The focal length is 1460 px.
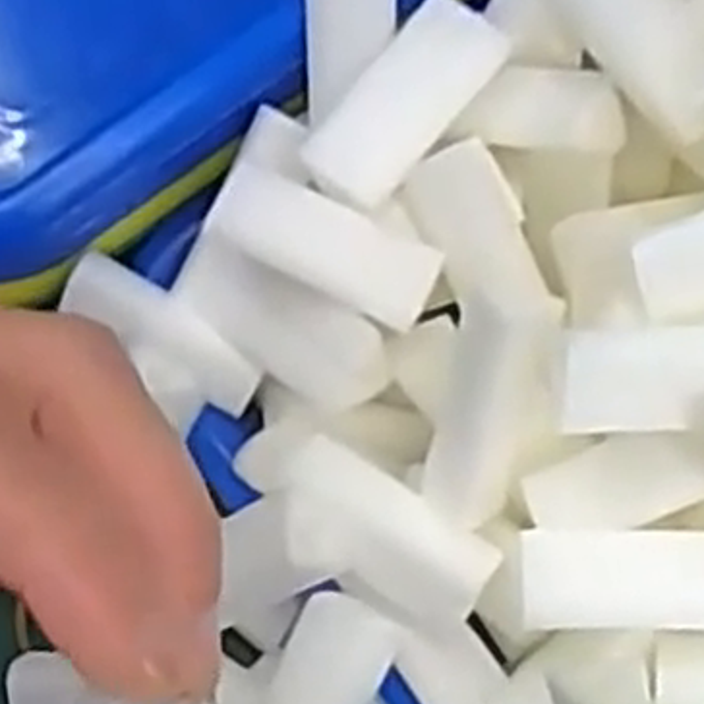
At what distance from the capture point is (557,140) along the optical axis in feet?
0.97

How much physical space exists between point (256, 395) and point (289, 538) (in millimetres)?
56

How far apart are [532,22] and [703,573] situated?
114mm

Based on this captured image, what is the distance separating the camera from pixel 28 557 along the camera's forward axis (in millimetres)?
165

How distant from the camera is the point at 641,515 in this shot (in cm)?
27.3

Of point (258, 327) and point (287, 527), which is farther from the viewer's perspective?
point (258, 327)

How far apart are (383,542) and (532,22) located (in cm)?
10.8

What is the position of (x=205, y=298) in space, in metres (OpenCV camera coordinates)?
(-0.031, -0.011, 0.312)

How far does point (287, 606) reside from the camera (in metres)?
0.29

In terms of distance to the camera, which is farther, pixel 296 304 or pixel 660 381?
pixel 296 304

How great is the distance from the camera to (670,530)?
0.27 metres

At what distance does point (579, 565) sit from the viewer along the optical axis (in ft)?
0.88

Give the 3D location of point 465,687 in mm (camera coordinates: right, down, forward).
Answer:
(23, 67, 287)

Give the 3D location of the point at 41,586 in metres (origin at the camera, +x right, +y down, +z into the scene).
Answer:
(-0.035, 0.027, 0.165)

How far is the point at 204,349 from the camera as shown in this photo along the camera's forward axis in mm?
314

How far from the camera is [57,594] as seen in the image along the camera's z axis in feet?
0.54

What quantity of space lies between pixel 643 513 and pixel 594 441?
0.02m

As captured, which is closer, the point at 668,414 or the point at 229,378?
the point at 668,414

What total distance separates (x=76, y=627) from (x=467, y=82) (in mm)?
166

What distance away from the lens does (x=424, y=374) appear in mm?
294
